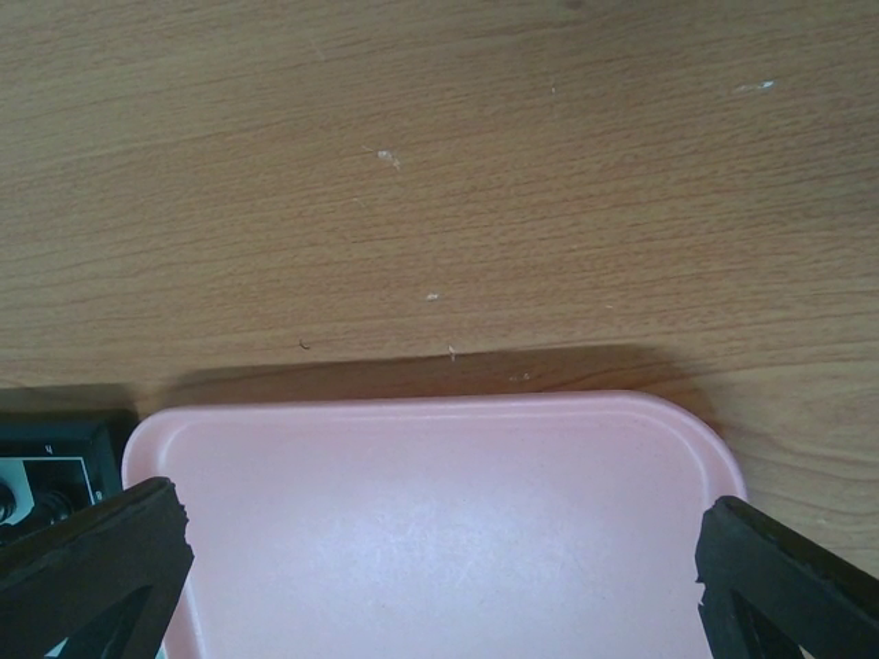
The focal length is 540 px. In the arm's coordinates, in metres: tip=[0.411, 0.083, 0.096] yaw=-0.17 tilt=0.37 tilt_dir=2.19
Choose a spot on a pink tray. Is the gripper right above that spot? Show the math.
Pink tray: pixel (501, 527)
Where the gripper would land: (511, 394)
Gap right in the picture: about -0.003 m
Gap up in the picture: about -0.051 m
Picture right, in the arm's axes = (cos(yaw), sin(yaw)) = (cos(-0.17), sin(-0.17)) = (0.986, -0.169)
Picture up, in the arm's axes = (-sin(yaw), cos(yaw)) = (0.169, 0.986)
Move = gap right * picture right + gap up * picture up = -0.003 * (0.986, -0.169) + (-0.051) * (0.169, 0.986) = (-0.012, -0.050) m
Goal = tip + move = (0.411, 0.083) + (-0.012, -0.050) = (0.399, 0.033) m
Length of the move = sqrt((-0.012)^2 + (-0.050)^2) = 0.051 m
Lined up (within 0.02 m)? 0.051 >= 0.02, so no
